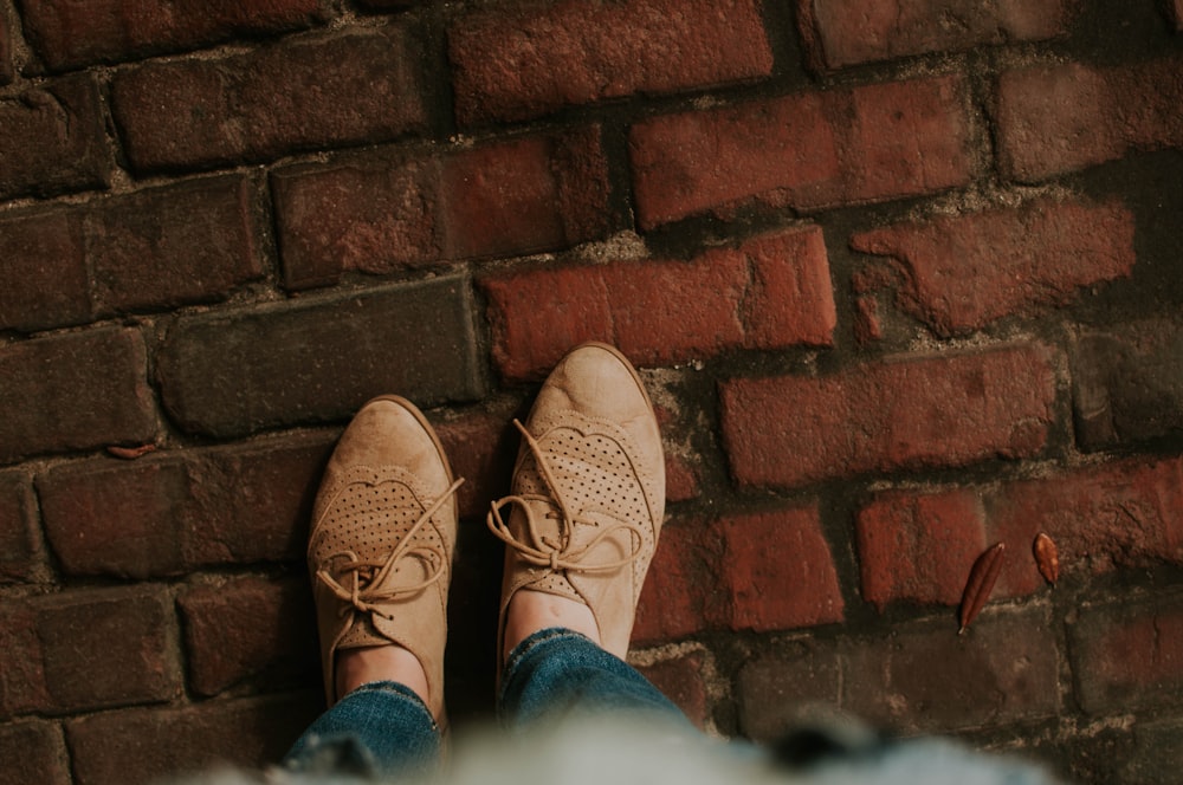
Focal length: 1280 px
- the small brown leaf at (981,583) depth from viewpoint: 31.0 inches.
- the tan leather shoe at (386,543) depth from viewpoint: 31.8 inches.
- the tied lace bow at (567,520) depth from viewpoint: 31.4 inches.
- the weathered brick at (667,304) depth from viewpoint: 30.7 inches.
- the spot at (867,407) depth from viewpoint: 30.8 inches.
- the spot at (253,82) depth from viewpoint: 30.7 inches.
